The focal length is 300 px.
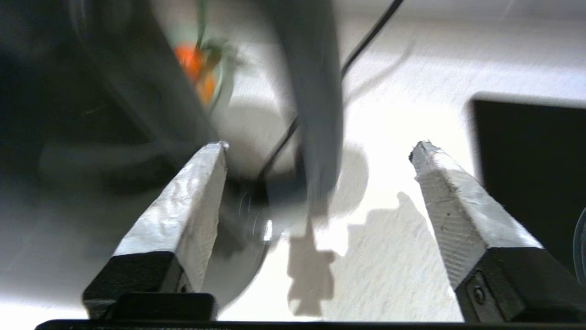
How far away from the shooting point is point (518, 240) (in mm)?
77

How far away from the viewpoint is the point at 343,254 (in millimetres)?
251

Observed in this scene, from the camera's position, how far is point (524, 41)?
1.185 ft

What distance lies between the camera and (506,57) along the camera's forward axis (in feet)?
1.188

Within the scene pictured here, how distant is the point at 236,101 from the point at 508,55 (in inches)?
13.30

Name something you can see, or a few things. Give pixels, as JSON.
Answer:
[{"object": "electric kettle", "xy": [316, 105]}, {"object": "black cord", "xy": [366, 38]}]

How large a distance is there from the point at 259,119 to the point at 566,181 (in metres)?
0.301

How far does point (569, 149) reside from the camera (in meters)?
0.285

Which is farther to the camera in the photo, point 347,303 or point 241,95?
point 241,95

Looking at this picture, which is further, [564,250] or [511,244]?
[564,250]

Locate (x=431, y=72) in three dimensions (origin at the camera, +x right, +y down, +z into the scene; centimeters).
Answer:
(16.6, -11.6, 35.6)

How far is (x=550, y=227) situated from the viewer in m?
0.249

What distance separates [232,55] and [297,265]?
0.275 meters

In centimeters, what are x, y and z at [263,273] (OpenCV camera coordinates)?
(-2.5, 8.8, 24.7)

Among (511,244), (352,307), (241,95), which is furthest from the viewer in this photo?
(241,95)

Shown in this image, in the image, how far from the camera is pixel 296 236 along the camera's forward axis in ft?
0.860

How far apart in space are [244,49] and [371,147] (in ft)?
0.691

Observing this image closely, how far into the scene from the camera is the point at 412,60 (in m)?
0.369
